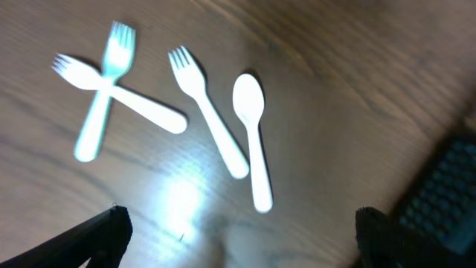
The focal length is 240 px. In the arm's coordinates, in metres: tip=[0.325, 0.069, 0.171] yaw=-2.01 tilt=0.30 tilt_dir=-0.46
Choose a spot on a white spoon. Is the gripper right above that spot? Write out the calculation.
White spoon: at (248, 99)
Going straight down, the gripper lands at: (237, 138)
Error right in the image ≈ 0.012 m
Error up in the image ≈ 0.045 m
Image right, in the arm's axes = (cos(yaw), sin(yaw)) = (cos(-2.01), sin(-2.01)) = (-0.425, -0.905)
Image up, in the arm's axes = (-sin(yaw), cos(yaw)) = (0.905, -0.425)
Move = error right × image right + error up × image up = 0.012 × (-0.425, -0.905) + 0.045 × (0.905, -0.425) = (0.036, -0.030) m
Target = tip + move = (0.325, 0.069) + (0.036, -0.030) = (0.361, 0.039) m
Distance to move = √(0.036² + (-0.030)²) = 0.047 m
Lined up (within 0.02 m)? 0.047 ≥ 0.02, so no
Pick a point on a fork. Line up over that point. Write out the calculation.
Fork: at (187, 73)
Going straight down, the gripper lands at: (237, 138)
Error right in the image ≈ -0.055 m
Error up in the image ≈ 0.072 m
Image right, in the arm's axes = (cos(yaw), sin(yaw)) = (cos(-2.01), sin(-2.01)) = (-0.425, -0.905)
Image up, in the arm's axes = (-sin(yaw), cos(yaw)) = (0.905, -0.425)
Move = error right × image right + error up × image up = -0.055 × (-0.425, -0.905) + 0.072 × (0.905, -0.425) = (0.089, 0.019) m
Target = tip + move = (0.325, 0.069) + (0.089, 0.019) = (0.414, 0.088) m
Distance to move = √(0.089² + 0.019²) = 0.091 m
Already lined up (within 0.02 m)? 0.091 ≥ 0.02, so no
